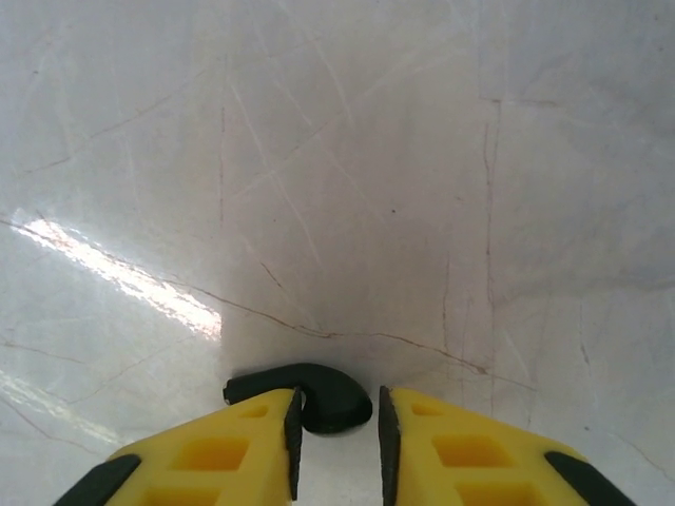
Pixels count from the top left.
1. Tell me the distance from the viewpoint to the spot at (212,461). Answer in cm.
7 centimeters
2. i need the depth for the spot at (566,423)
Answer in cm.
10 centimeters
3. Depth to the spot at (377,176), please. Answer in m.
0.08 meters
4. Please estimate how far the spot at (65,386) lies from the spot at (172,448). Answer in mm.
48 millimeters
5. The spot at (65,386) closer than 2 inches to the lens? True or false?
false
